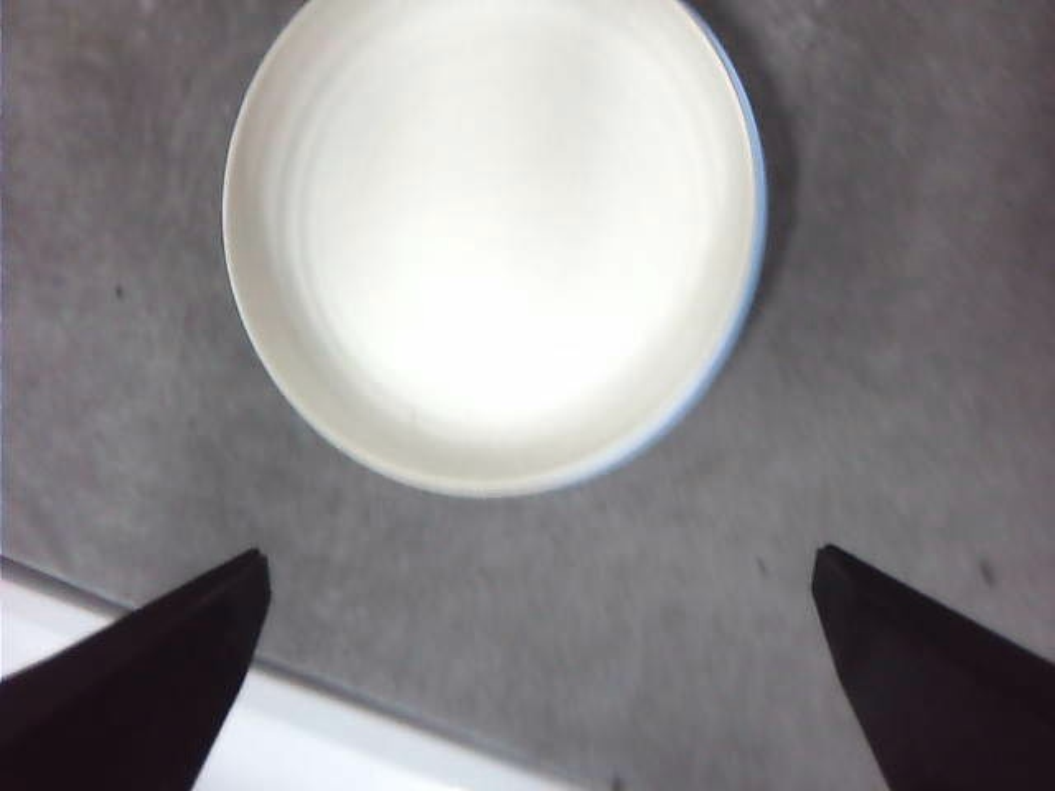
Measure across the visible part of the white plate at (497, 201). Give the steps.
Real span ≈ 22.0 cm
Edges: (226, 248), (760, 248)
Span in pixels = 760 − 226 = 534 px
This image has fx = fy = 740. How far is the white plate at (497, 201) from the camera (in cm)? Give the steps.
Depth = focal length × real span ÷ span in pixels = 740 × 22.0 ÷ 534 = 30.5 cm
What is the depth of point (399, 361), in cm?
31.3
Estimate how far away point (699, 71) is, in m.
0.263
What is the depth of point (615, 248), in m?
0.291
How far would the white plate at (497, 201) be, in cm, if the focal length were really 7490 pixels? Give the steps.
Depth = focal length × real span ÷ span in pixels = 7490 × 22.0 ÷ 534 = 308.6 cm
